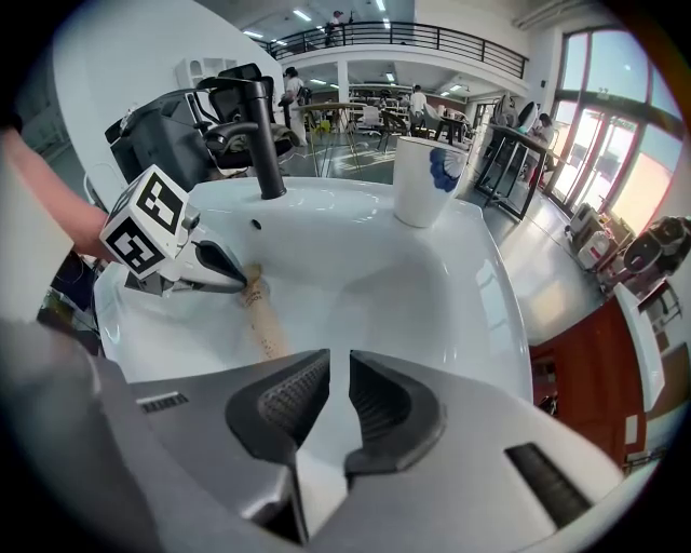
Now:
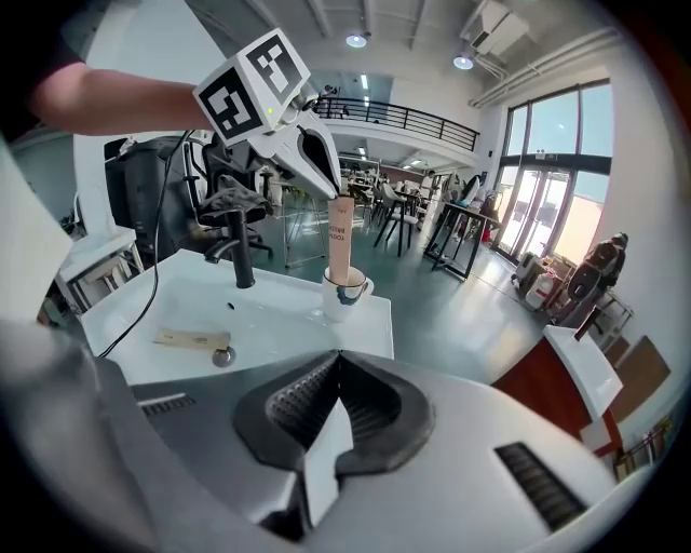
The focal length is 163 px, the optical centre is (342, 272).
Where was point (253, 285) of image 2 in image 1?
[283, 194]
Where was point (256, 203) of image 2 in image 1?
[279, 135]
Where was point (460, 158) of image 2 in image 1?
[507, 85]
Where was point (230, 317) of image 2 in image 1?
[257, 240]
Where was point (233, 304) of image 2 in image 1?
[259, 221]
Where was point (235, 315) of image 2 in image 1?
[264, 239]
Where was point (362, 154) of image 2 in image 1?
[391, 81]
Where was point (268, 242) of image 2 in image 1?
hidden
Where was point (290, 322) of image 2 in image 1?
[343, 233]
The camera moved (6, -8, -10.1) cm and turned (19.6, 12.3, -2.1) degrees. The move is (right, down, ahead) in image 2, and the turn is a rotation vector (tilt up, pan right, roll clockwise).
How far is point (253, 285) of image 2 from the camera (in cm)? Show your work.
Same point in image 1: (283, 194)
Lens distortion: too large to triangulate
Depth: about 36.5 cm
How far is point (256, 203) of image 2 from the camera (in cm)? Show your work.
Same point in image 1: (279, 135)
Lens distortion: too large to triangulate
Depth: about 112.2 cm
